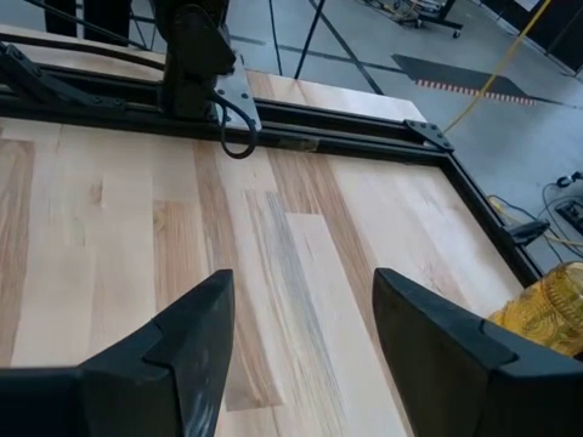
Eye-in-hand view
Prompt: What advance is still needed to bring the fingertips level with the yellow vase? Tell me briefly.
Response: 17.4 cm in the pointing direction.

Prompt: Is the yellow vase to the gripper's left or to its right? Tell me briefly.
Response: Hmm, right.

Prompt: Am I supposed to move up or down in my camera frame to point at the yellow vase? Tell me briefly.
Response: The answer is down.

